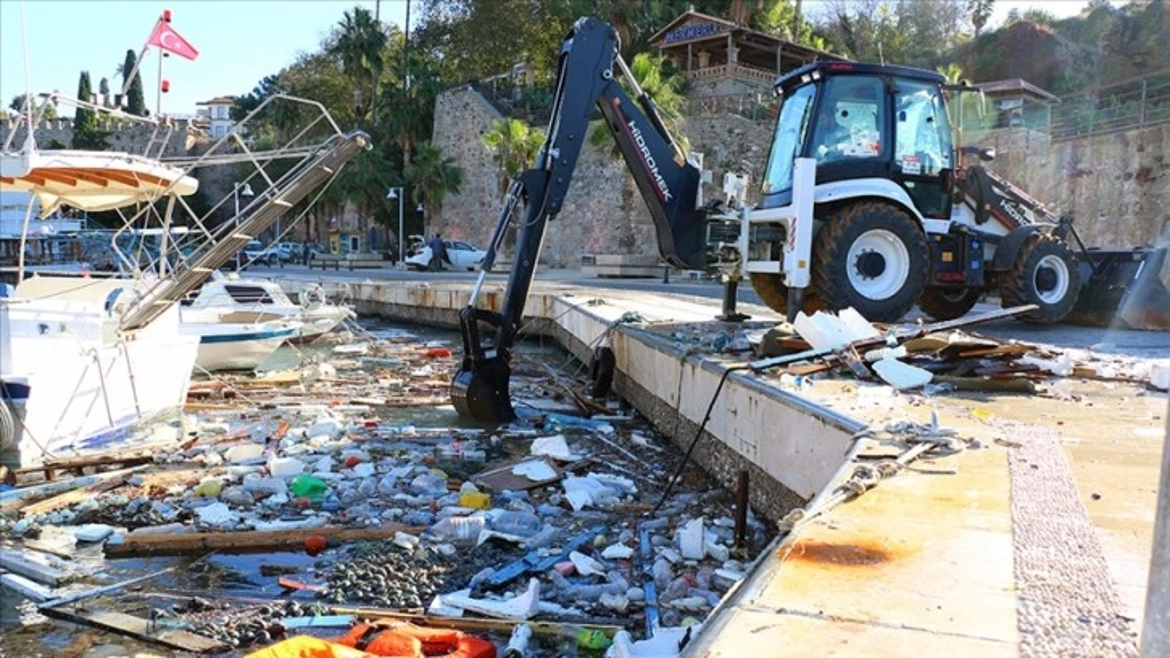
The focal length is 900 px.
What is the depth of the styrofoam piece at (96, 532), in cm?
639.5
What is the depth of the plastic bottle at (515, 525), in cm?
631.2
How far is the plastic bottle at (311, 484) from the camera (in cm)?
731.6
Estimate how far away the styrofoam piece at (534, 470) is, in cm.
763.3
